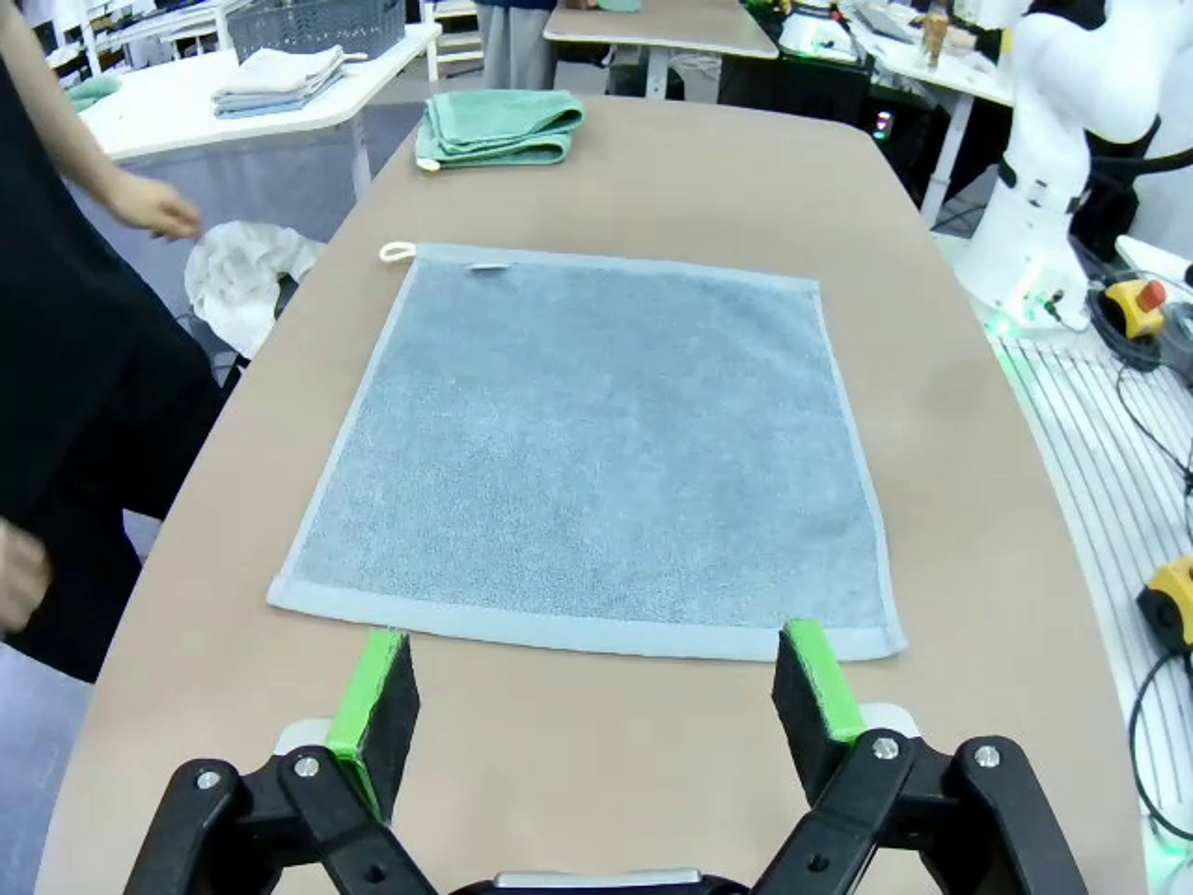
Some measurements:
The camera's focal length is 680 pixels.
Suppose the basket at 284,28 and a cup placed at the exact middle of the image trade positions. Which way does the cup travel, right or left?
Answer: left
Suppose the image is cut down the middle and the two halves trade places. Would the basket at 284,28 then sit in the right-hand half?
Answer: yes
